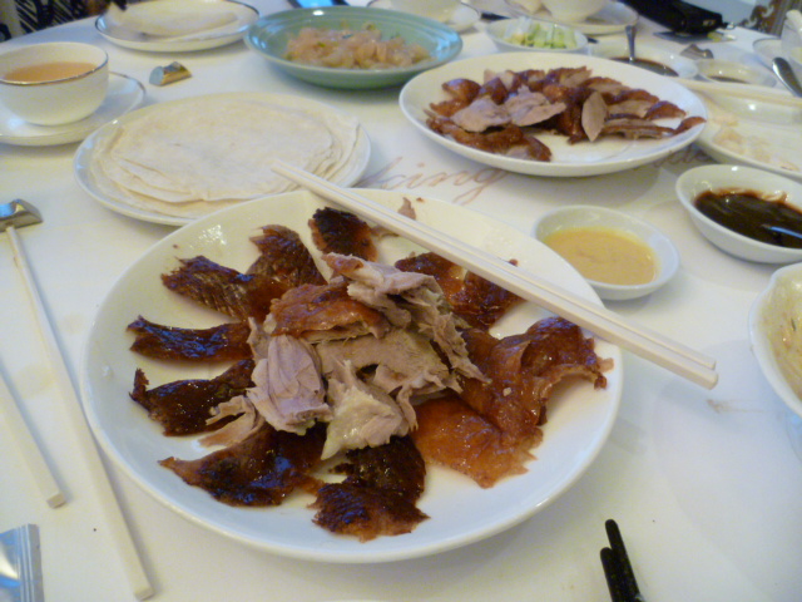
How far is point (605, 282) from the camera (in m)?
0.383
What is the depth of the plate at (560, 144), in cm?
56.5
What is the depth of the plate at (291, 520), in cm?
32.5
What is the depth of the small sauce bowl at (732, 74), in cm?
65.3
